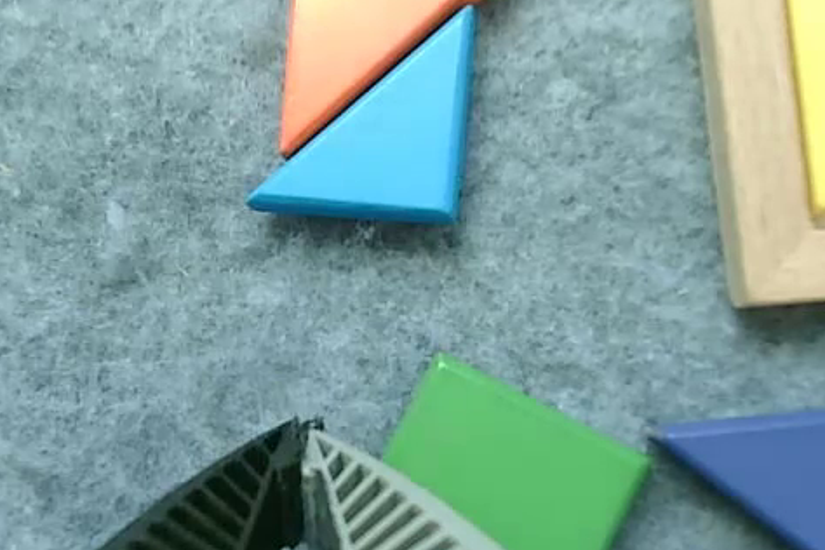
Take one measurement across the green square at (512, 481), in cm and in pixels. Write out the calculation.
Real span ≈ 3.5 cm
Opposite edges: (399, 424), (614, 534)
Span in the image = √((614 − 399)² + (534 − 424)²) = 242 px
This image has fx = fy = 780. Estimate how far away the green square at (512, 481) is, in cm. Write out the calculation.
Depth = focal length × real span / span in the image = 780 × 3.5 / 242 = 11.3 cm
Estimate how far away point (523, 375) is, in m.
0.128
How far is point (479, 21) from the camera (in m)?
0.132
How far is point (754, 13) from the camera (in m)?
0.116
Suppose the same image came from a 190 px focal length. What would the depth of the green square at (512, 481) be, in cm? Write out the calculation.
Depth = focal length × real span / span in the image = 190 × 3.5 / 242 = 2.7 cm
